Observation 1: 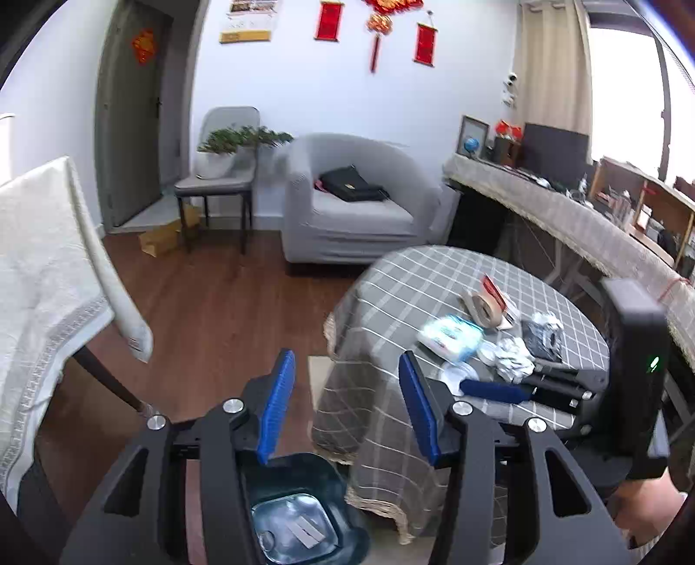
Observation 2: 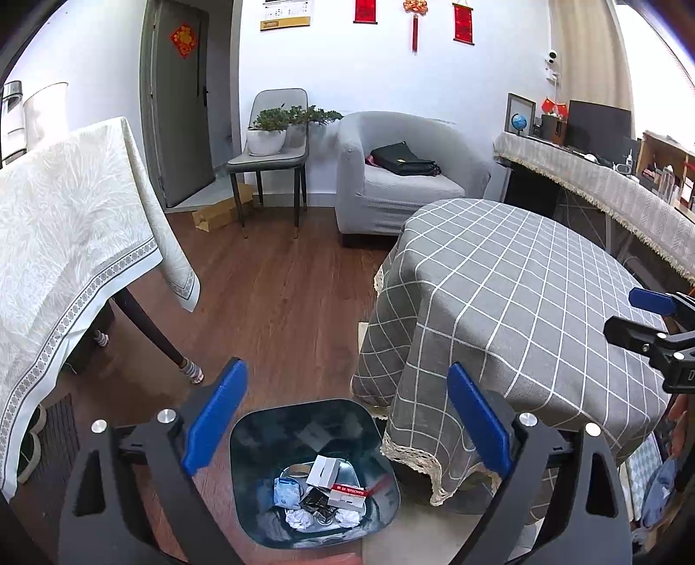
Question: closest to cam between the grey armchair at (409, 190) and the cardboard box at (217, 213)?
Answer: The grey armchair

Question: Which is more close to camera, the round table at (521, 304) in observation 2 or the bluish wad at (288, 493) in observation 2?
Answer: The round table

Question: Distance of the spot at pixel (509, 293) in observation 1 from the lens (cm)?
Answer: ~41.7 cm

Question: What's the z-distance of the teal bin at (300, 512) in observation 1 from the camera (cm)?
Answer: ~46.1 cm

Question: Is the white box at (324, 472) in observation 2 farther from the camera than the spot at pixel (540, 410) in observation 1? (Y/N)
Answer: Y

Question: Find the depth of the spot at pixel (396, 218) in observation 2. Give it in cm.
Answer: ~115.4 cm

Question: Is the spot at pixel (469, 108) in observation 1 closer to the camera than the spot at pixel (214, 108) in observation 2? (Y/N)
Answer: Y

